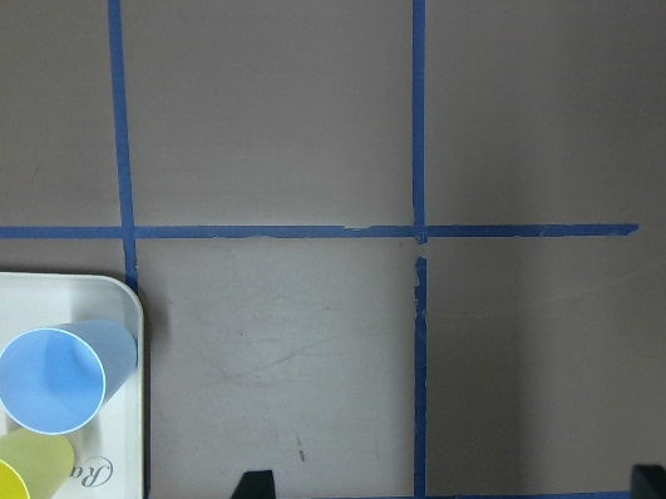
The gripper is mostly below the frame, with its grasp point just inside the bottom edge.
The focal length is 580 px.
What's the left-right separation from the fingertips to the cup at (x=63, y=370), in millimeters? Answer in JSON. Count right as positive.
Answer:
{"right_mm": -288}
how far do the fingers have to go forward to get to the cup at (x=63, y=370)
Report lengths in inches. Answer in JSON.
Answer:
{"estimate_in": 11.7}
